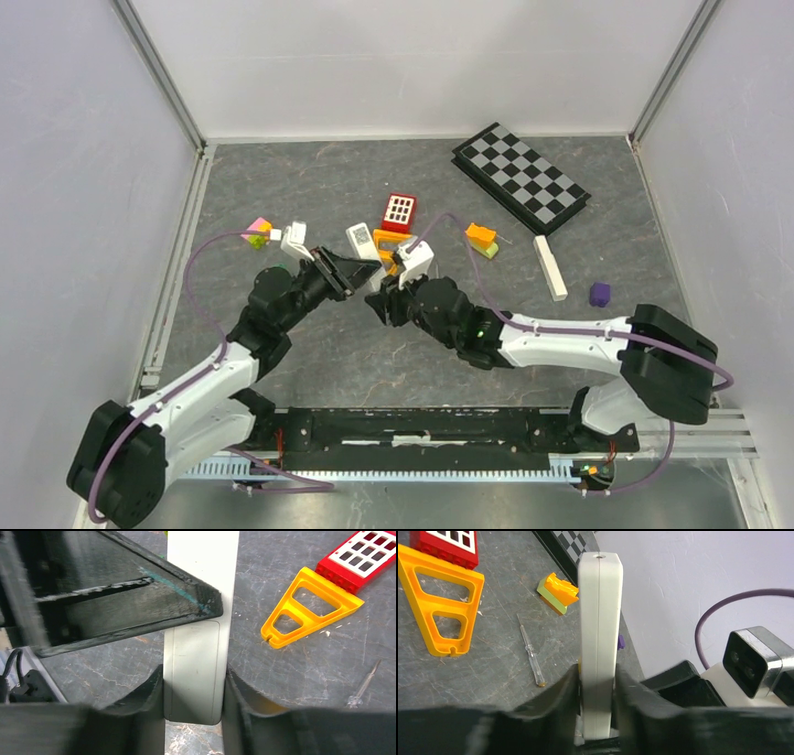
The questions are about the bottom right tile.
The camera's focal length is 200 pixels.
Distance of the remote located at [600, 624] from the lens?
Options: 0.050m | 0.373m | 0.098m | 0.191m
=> 0.098m
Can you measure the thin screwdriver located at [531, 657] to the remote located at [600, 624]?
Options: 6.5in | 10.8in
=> 10.8in
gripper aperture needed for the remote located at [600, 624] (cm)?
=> 1.9cm
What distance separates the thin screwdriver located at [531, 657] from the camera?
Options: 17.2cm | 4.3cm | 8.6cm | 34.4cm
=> 34.4cm
